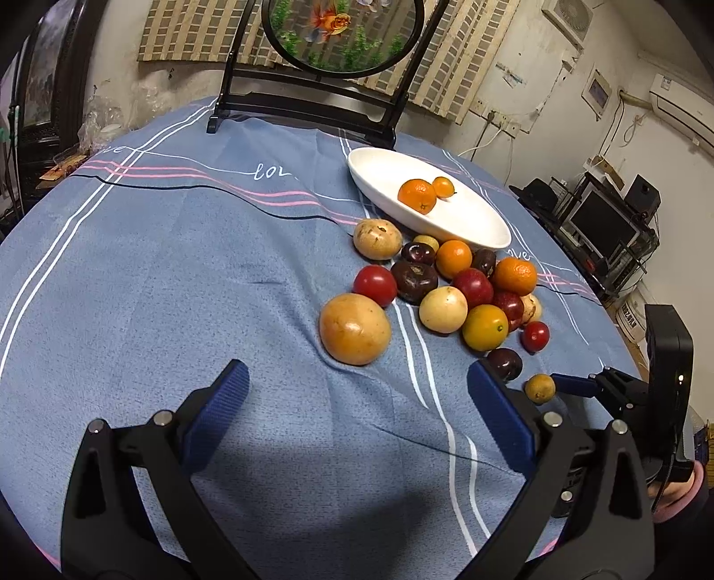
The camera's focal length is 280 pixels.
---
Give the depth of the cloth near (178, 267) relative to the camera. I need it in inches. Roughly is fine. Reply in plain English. Roughly 6 inches from the viewpoint.
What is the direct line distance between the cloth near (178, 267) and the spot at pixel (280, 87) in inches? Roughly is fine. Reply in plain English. approx 43 inches
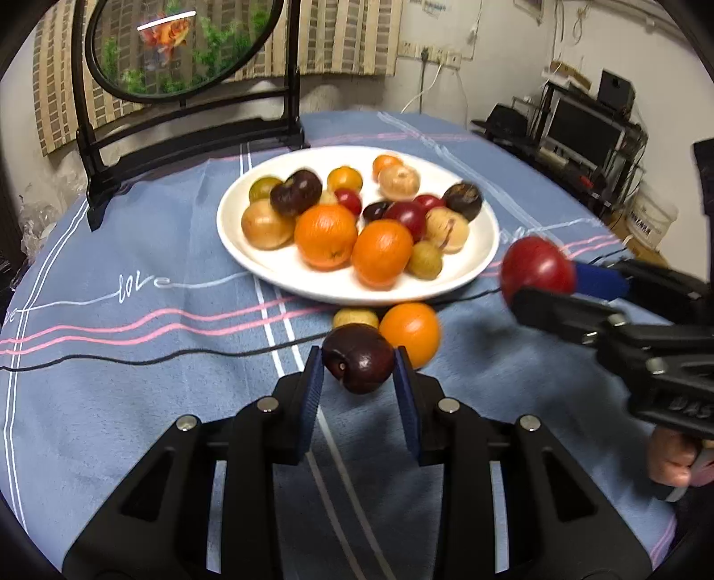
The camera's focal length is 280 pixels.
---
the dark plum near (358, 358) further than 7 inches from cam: No.
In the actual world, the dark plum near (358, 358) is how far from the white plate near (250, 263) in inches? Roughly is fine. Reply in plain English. Looks like 4 inches.
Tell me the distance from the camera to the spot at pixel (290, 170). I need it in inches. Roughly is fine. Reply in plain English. I'd say 12 inches.
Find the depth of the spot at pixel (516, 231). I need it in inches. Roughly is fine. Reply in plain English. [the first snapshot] About 18 inches.
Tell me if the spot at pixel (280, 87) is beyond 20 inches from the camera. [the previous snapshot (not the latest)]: Yes.
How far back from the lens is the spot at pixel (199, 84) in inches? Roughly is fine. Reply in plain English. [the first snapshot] Around 31 inches.
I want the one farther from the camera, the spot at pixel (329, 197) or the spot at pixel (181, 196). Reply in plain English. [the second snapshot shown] Farther: the spot at pixel (181, 196)
